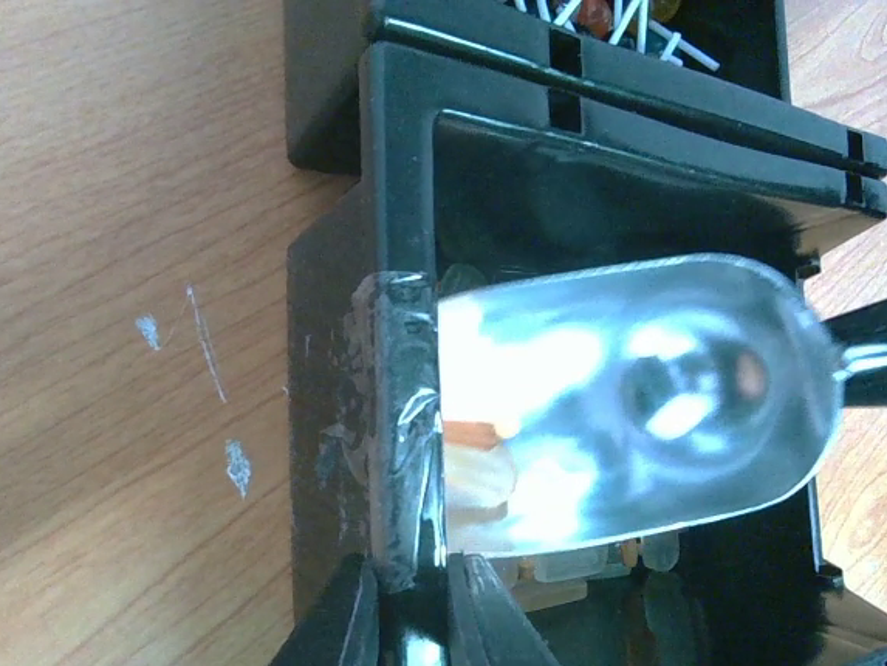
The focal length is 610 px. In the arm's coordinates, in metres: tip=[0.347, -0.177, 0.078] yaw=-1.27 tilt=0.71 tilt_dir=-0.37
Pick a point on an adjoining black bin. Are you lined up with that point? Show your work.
Adjoining black bin: pixel (737, 107)
Going straight down, the gripper lands at: (415, 593)
Offset right in the image: about 0.068 m
Offset up in the image: about 0.091 m
Image right, in the arm's axes = (cos(yaw), sin(yaw)) = (cos(-1.27), sin(-1.27)) = (0.296, -0.955)
Image up, in the arm's axes = (-sin(yaw), cos(yaw)) = (0.955, 0.296)
Move = offset right * image right + offset up * image up = 0.068 * (0.296, -0.955) + 0.091 * (0.955, 0.296) = (0.107, -0.038) m
Target = tip + move = (0.347, -0.177) + (0.107, -0.038) = (0.454, -0.215) m
Length of the move = sqrt(0.107^2 + (-0.038)^2) = 0.114 m
Lined up (within 0.02 m)? 0.114 >= 0.02, so no
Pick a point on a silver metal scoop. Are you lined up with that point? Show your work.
Silver metal scoop: pixel (655, 395)
Going straight down, the gripper lands at: (415, 593)
Offset right in the image: about 0.069 m
Offset up in the image: about 0.034 m
Image right, in the arm's axes = (cos(yaw), sin(yaw)) = (cos(-1.27), sin(-1.27)) = (0.296, -0.955)
Image up, in the arm's axes = (-sin(yaw), cos(yaw)) = (0.955, 0.296)
Move = offset right * image right + offset up * image up = 0.069 * (0.296, -0.955) + 0.034 * (0.955, 0.296) = (0.053, -0.056) m
Target = tip + move = (0.347, -0.177) + (0.053, -0.056) = (0.400, -0.233) m
Length of the move = sqrt(0.053^2 + (-0.056)^2) = 0.077 m
Lined up (within 0.02 m)? 0.077 >= 0.02, so no
